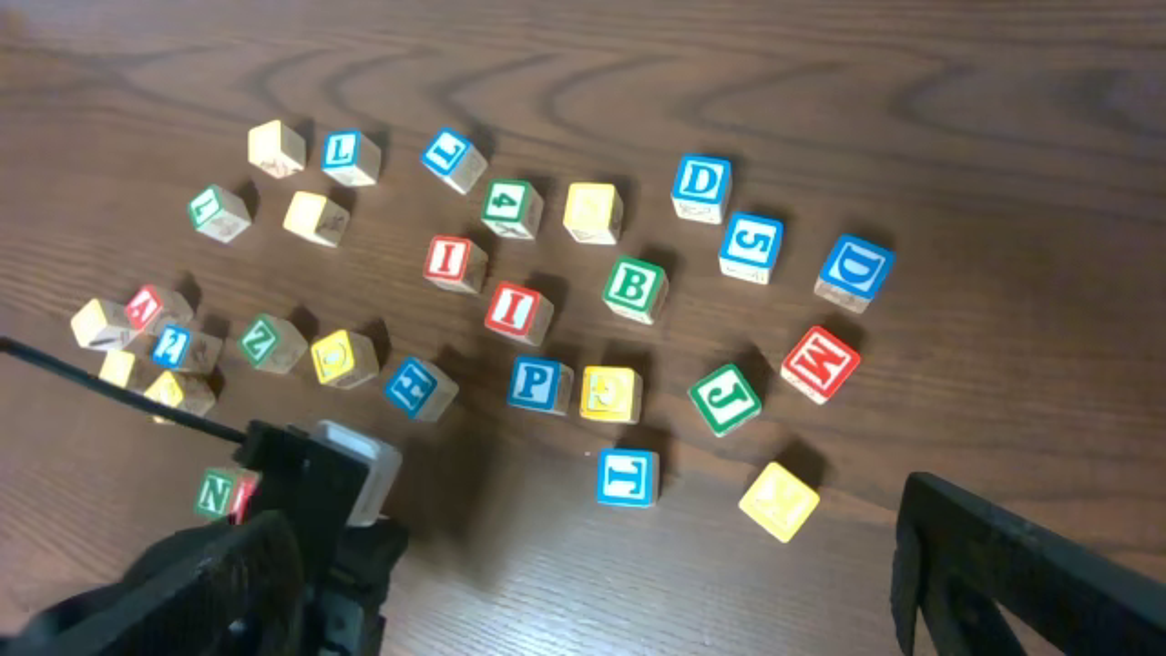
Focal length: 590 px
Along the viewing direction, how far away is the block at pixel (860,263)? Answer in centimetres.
Around 32.1 centimetres.

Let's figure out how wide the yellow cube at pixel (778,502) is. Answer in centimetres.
Close to 3.1 centimetres.

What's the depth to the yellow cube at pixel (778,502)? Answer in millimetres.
Somewhere near 306 millimetres.

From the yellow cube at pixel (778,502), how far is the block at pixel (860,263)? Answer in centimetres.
The distance is about 13.6 centimetres.

